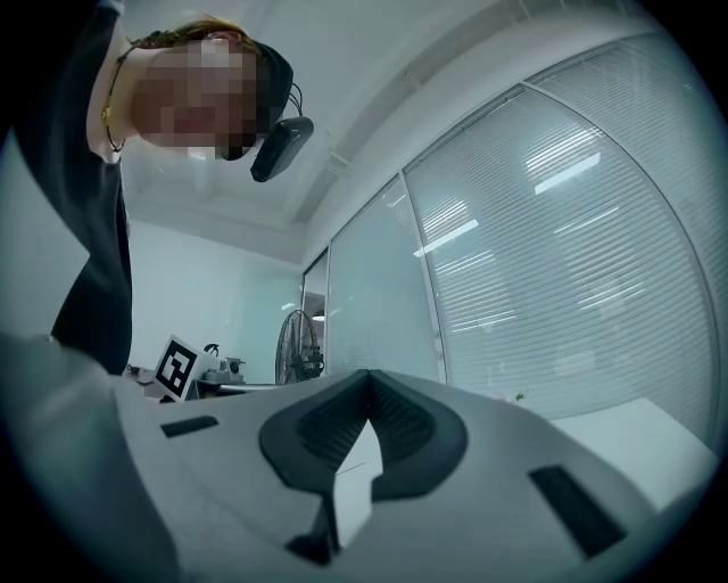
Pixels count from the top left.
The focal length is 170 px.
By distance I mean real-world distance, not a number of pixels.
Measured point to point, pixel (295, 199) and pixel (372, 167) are 1.37 m apart.
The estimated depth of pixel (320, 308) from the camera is 1.81 m.
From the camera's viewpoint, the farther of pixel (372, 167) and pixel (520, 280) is pixel (372, 167).
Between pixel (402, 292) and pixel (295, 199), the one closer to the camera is pixel (402, 292).
